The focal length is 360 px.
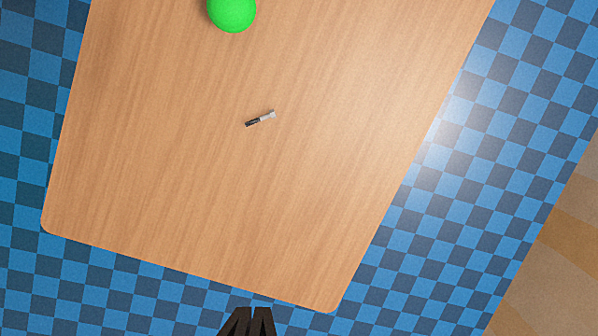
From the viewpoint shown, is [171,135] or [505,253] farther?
[505,253]

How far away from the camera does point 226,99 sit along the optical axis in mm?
335

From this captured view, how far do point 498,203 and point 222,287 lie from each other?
316 millimetres

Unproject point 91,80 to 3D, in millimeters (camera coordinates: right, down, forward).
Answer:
(-185, -78, 321)

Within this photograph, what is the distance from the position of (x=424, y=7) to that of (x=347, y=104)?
0.11 m

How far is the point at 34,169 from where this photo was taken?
342mm

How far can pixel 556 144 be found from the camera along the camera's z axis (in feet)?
1.24

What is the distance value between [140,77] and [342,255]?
270 mm

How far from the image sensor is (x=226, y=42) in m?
0.32

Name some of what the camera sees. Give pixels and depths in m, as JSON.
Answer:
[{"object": "bolt", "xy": [262, 118], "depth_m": 0.337}, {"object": "ball", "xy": [232, 14], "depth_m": 0.279}]

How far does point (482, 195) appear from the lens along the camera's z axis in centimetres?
39.0

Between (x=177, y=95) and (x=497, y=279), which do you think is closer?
(x=177, y=95)

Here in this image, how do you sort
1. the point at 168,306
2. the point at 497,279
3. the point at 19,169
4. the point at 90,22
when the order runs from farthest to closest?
1. the point at 497,279
2. the point at 168,306
3. the point at 19,169
4. the point at 90,22

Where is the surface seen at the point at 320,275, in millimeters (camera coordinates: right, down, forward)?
(24, 120, 403)

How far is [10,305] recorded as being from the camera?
384 mm

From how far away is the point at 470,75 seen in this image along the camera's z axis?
34.9 cm

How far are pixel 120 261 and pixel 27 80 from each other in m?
0.19

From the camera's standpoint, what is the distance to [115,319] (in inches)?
15.73
